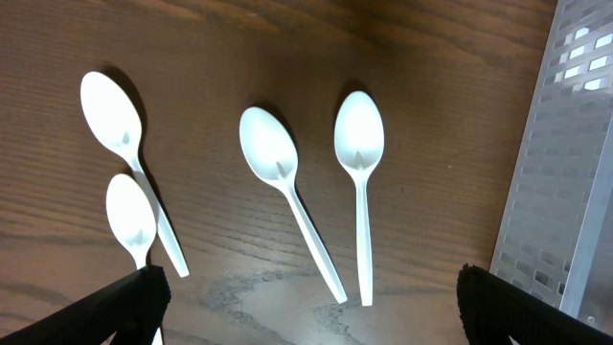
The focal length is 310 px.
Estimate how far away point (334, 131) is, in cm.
24.3
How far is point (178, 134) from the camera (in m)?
0.24
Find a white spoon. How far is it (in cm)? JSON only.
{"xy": [128, 207], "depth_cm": 23.6}
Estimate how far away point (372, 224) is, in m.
0.25
